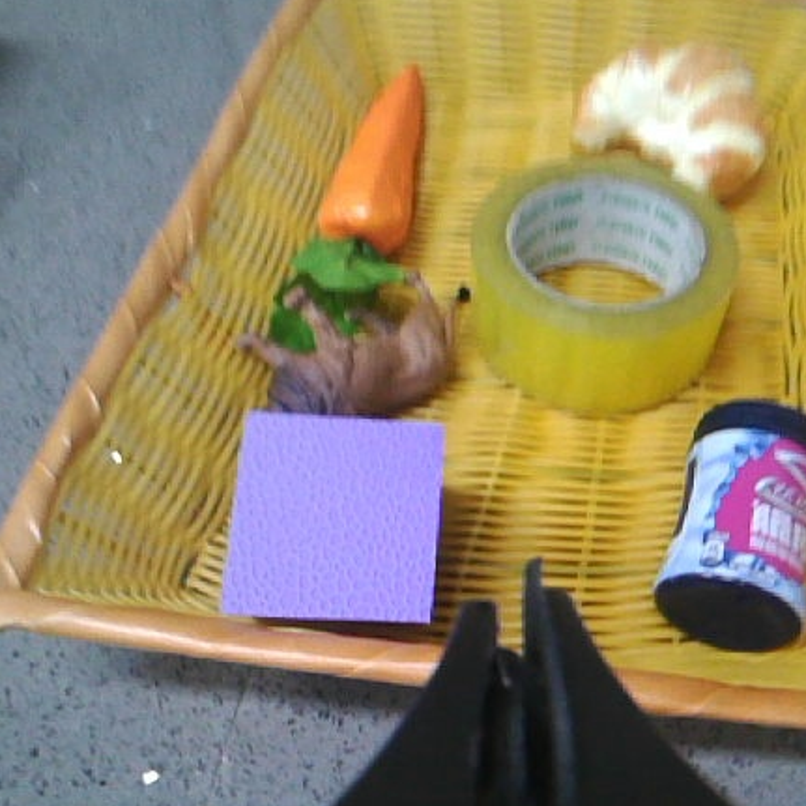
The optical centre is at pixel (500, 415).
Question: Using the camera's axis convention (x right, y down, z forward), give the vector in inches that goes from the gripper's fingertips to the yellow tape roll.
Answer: (1.1, -2.2, 9.3)

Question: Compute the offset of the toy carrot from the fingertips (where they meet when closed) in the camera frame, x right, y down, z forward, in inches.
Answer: (-2.4, -4.9, 11.3)

